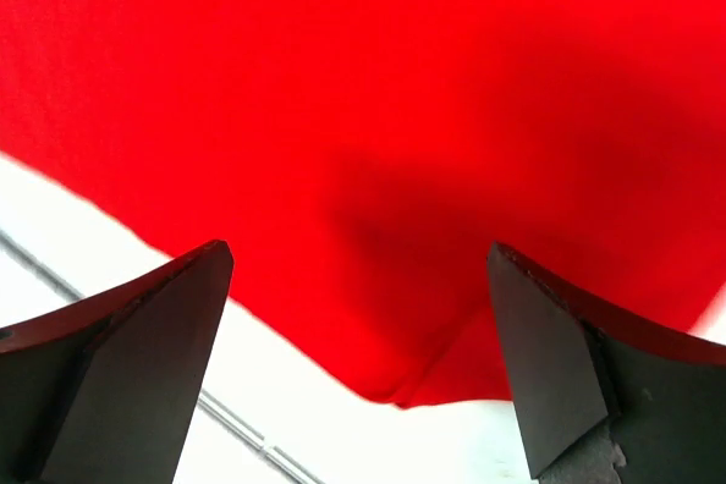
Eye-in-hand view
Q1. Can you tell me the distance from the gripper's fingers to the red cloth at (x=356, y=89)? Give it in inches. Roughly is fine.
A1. 3

